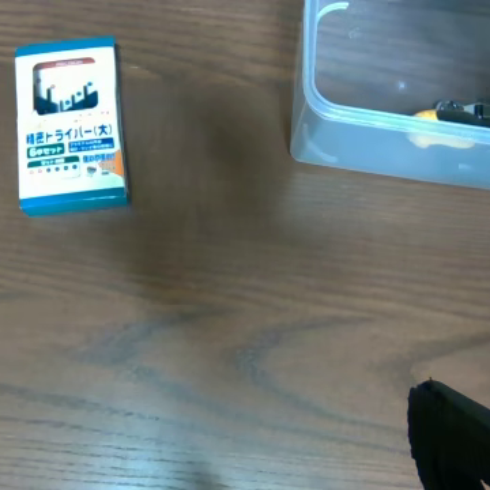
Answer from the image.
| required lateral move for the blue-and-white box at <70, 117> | left |
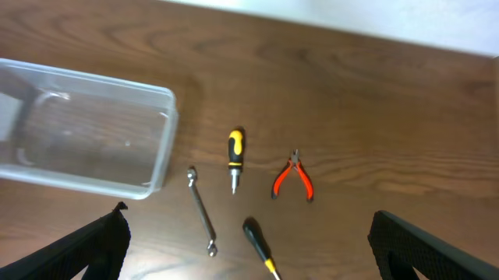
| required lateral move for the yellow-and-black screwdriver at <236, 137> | left |
